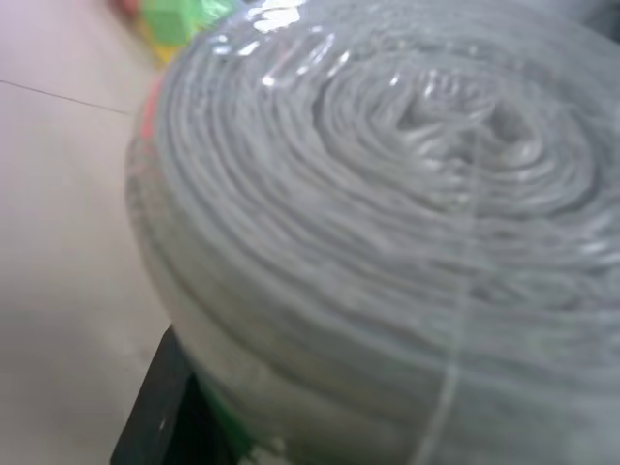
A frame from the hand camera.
Could you work out the distance between the surface at (588, 417) and the surface at (175, 347), in cm?
Answer:
6.7 cm
What's the z-distance of the surface at (588, 417) from the camera, in cm?
Answer:
Depth: 5.9 cm.
How far from the camera would you say the surface at (305, 314) is, in cm?
Answer:
It's about 6.7 cm away.
